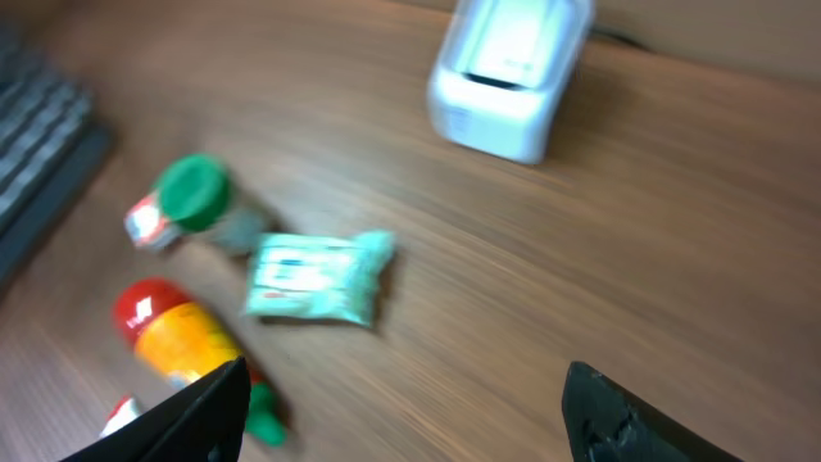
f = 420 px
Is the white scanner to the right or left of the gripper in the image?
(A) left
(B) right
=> B
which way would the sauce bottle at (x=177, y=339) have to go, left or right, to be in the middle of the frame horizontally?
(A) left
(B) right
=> B
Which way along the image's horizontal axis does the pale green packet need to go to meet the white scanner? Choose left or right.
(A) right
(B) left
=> A
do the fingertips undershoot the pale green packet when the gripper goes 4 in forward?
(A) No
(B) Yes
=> B
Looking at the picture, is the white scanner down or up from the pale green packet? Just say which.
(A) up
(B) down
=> A
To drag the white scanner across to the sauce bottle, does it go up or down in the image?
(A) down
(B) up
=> A
